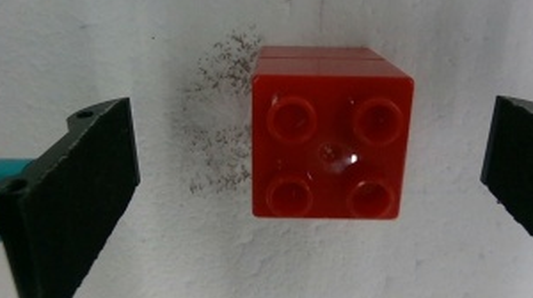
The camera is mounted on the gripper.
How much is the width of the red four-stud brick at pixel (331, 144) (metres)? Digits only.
0.030

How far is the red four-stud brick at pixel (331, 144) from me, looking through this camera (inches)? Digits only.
3.0

